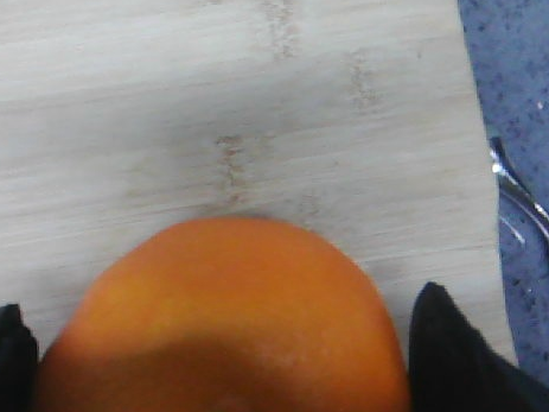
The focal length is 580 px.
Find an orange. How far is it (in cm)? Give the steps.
Location: (221, 387)
Edge pixels: (38, 376), (404, 376)
Apparent span = 404 - 38 = 366 px
Actual span ≈ 6.5 cm
Depth = focal length * actual span / apparent span = 580 * 6.5 / 366 = 10.3 cm
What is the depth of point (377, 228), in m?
0.16
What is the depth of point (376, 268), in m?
0.15
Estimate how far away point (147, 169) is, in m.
0.16
